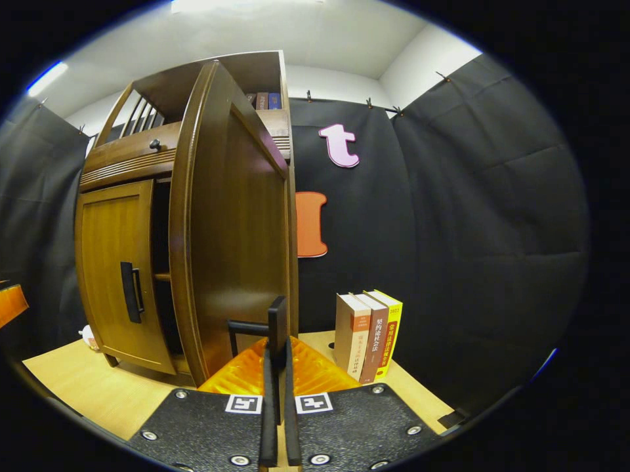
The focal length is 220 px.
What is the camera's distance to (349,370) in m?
0.443

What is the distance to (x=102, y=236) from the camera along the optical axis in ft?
0.990

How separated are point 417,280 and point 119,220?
1235 millimetres

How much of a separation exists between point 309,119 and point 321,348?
4.082ft

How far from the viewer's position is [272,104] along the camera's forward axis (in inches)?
24.48

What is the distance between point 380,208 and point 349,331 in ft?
2.344

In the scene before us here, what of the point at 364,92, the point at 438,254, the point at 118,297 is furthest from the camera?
the point at 364,92

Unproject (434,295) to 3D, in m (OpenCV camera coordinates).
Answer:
(0.607, 0.319, 0.883)

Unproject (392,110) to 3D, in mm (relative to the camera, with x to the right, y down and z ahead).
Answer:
(576, -954, 1117)

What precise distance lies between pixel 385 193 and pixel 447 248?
44.0 centimetres

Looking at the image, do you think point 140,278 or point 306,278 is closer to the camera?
point 140,278

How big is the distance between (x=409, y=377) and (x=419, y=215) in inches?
33.80

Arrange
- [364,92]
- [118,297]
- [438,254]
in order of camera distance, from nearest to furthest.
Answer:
[118,297]
[438,254]
[364,92]

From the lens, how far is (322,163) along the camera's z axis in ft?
3.179

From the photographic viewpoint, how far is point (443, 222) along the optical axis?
876 mm

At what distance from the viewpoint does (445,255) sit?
0.858 m

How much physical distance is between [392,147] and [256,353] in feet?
4.154

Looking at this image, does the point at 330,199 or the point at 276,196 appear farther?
the point at 330,199

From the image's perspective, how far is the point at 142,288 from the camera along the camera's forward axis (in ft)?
1.036

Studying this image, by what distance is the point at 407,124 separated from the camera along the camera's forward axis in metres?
1.022

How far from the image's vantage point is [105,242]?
11.93 inches

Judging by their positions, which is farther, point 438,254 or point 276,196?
point 438,254

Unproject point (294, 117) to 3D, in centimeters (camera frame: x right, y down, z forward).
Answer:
(-7.6, -73.5, 97.5)
